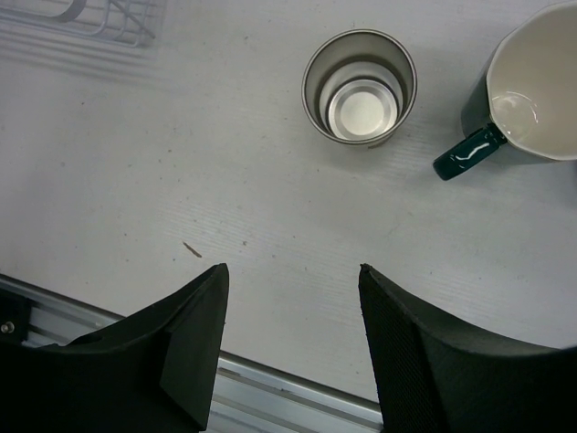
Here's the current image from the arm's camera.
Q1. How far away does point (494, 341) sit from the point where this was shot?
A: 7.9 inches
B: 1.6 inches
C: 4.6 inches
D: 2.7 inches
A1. D

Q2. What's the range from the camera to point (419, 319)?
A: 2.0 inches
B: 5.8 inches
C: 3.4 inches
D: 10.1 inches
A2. C

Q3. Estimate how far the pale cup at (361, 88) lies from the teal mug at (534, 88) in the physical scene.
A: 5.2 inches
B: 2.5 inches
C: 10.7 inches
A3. A

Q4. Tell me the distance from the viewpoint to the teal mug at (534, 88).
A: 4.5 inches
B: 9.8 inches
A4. B

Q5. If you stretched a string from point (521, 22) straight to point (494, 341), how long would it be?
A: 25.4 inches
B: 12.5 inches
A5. B

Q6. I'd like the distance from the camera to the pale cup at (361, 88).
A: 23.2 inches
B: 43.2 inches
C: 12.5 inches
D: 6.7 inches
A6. C

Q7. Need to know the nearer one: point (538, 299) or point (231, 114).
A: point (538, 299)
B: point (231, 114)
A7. A

